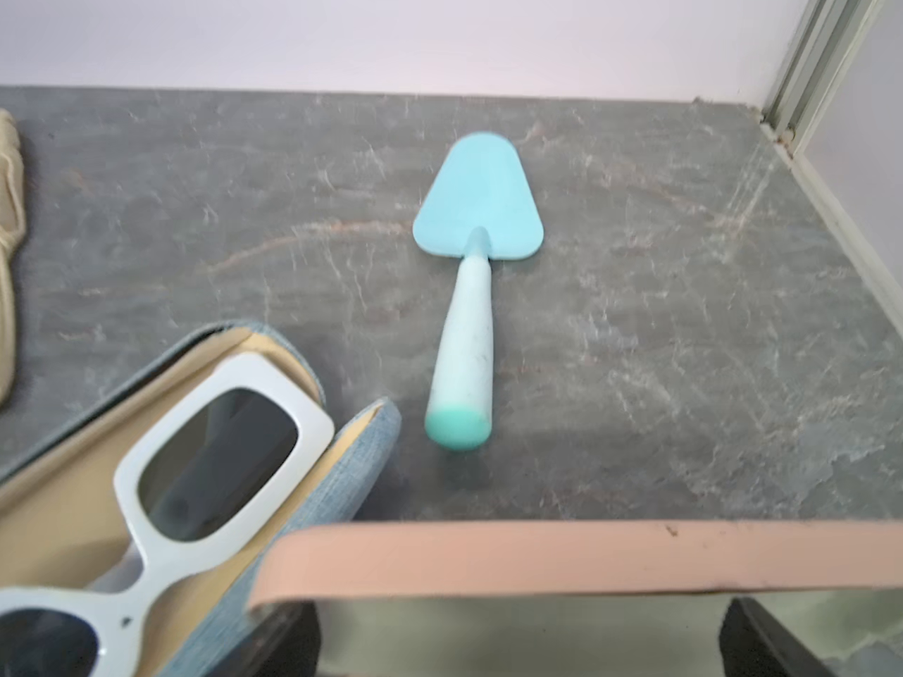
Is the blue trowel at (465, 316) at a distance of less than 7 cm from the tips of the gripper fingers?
no
